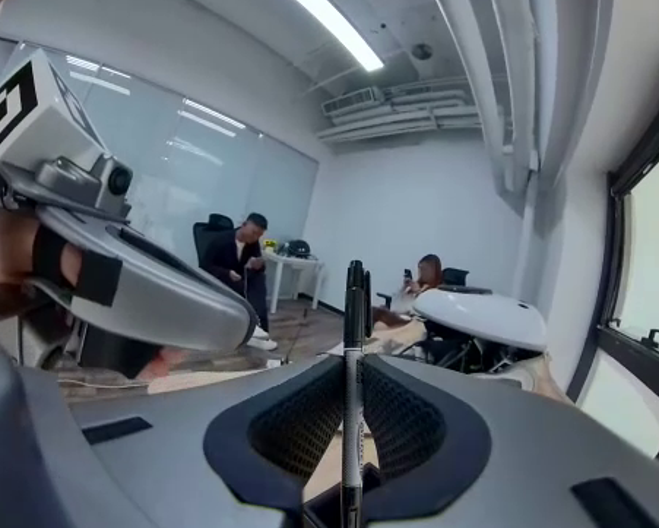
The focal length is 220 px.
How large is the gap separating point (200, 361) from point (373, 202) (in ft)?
8.631

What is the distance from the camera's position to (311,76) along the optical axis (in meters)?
2.568

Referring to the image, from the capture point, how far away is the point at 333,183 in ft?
11.106

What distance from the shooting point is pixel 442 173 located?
230.6cm

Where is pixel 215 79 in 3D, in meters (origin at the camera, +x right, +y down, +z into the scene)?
(-1.480, -2.214, 2.104)

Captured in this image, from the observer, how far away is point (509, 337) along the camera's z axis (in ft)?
1.401

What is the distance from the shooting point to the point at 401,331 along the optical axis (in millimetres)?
981

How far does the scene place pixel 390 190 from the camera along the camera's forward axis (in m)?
2.744

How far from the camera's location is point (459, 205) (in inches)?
85.29

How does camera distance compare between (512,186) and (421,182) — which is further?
(421,182)

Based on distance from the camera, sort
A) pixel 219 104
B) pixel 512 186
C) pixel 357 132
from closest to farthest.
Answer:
pixel 512 186
pixel 219 104
pixel 357 132

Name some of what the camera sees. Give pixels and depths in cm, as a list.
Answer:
- white machine [480,316]: 49.4 cm
- marker [352,338]: 11.5 cm

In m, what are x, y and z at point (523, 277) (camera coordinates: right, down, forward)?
(1.538, 0.131, 1.378)

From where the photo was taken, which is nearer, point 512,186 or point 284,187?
point 512,186

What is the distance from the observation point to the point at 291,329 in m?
2.548

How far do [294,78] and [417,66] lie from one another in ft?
6.118

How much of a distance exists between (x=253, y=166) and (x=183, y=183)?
0.945 meters

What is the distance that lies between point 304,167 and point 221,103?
152.0cm
